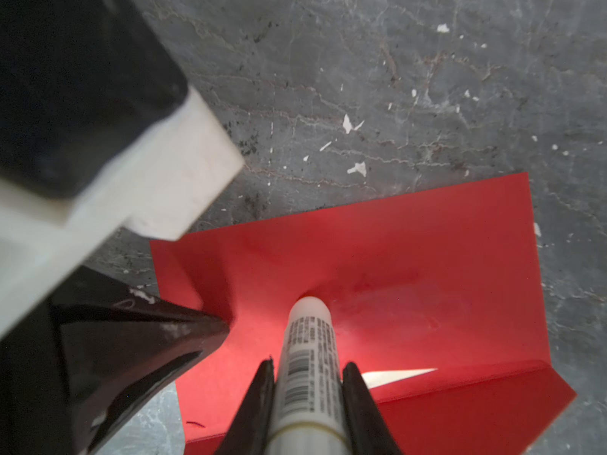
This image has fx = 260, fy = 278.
Operator: how far is the envelope at pixel (415, 243) from the glue stick at pixel (309, 354) in real life
[A] 5.6 inches
[B] 3.5 inches
Robot: [B] 3.5 inches
Operator: what is distance of point (443, 392) to the camera
[A] 5.8 inches
[B] 1.4 inches
[C] 2.9 inches
Robot: [A] 5.8 inches
Operator: Taking depth into account, what's the distance between the table at pixel (395, 78) and point (355, 210)?
[A] 3.0 inches
[B] 2.0 inches
[C] 1.4 inches
[D] 0.9 inches
Robot: [A] 3.0 inches
